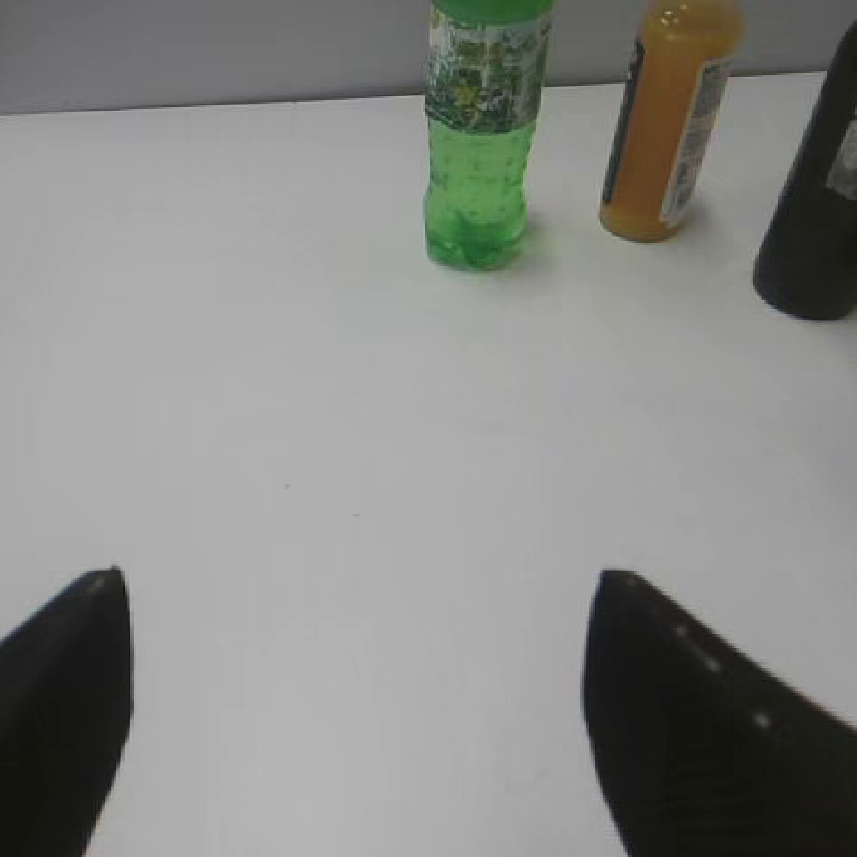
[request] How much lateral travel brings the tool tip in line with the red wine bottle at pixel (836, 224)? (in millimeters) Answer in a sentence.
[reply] Relative to the jaws, the side-to-side position of the red wine bottle at pixel (836, 224) is 240 millimeters right.
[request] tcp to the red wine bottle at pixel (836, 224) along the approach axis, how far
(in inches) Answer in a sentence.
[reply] The gripper's remaining advance to be level with the red wine bottle at pixel (836, 224) is 13.3 inches.
